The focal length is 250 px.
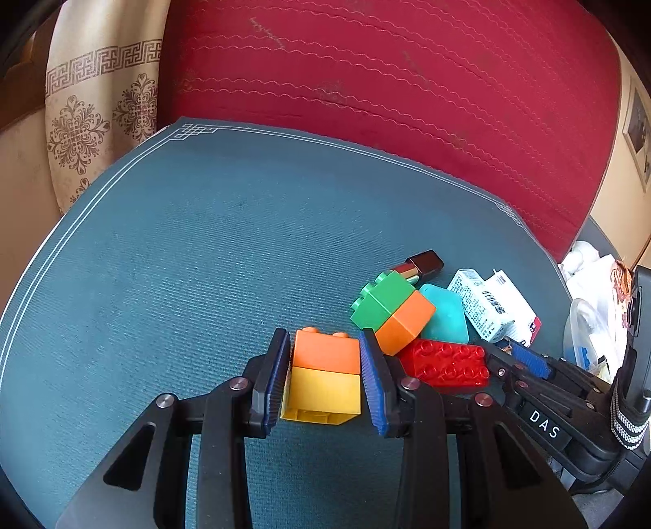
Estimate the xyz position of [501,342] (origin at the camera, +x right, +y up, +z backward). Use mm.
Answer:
(159, -62, -172)

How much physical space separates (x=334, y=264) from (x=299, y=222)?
57 millimetres

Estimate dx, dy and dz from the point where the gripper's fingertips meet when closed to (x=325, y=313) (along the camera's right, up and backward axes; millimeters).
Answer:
(3, 6, -37)

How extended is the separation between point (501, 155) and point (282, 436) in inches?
29.96

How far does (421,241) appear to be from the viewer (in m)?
0.256

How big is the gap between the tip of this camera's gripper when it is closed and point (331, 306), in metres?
0.045

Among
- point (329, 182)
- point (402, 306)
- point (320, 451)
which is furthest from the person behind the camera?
point (329, 182)

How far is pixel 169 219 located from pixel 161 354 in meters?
0.128

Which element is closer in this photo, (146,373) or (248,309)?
(146,373)

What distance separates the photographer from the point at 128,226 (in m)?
0.176

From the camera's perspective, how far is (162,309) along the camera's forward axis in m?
0.139

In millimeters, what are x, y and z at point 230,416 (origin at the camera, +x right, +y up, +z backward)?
(-26, -42, -61)

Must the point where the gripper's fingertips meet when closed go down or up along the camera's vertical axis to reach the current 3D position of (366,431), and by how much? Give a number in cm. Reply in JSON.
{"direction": "down", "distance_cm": 5.7}

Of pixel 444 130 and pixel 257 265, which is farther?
pixel 444 130

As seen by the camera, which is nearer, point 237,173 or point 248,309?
point 248,309

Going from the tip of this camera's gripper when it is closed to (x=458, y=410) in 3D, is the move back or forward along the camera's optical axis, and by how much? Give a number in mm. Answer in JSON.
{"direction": "back", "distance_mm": 64}

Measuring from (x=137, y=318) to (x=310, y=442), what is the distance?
0.131m

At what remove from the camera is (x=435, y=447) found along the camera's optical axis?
0.161 feet

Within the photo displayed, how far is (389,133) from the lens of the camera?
47.5 cm

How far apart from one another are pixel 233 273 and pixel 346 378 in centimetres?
11.2

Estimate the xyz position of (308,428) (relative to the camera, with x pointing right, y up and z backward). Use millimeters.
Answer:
(-7, -85, -116)

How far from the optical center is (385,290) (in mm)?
152

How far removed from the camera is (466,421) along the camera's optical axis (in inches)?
2.43

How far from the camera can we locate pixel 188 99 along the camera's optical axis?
1.263 ft

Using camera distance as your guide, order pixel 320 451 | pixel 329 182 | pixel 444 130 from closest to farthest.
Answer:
pixel 320 451, pixel 329 182, pixel 444 130

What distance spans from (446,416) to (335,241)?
0.575ft

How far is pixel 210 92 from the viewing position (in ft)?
1.259
